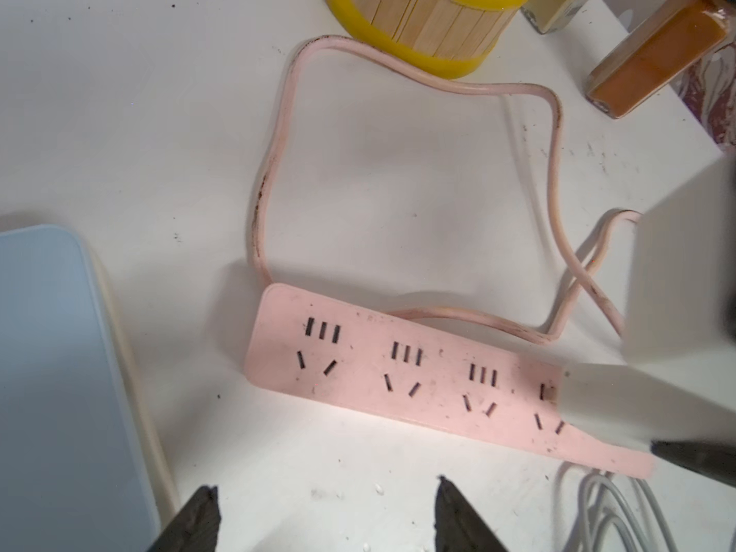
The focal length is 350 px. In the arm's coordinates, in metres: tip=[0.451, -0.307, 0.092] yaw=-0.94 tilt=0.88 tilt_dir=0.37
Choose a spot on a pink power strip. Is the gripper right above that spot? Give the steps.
Pink power strip: at (406, 370)
Where the gripper would land: (273, 478)
Error right in the image ≈ 0.055 m
Error up in the image ≈ 0.044 m
Image right, in the arm's axes = (cos(yaw), sin(yaw)) = (cos(-0.94), sin(-0.94)) = (0.590, -0.808)
Image up, in the arm's axes = (-sin(yaw), cos(yaw)) = (0.808, 0.590)
Move = error right · image right + error up · image up = 0.055 · (0.590, -0.808) + 0.044 · (0.808, 0.590) = (0.068, -0.018) m
Target = tip + move = (0.451, -0.307) + (0.068, -0.018) = (0.519, -0.325) m
Distance to move = √(0.068² + (-0.018)²) = 0.070 m
Lined up (within 0.02 m)? 0.070 ≥ 0.02, so no
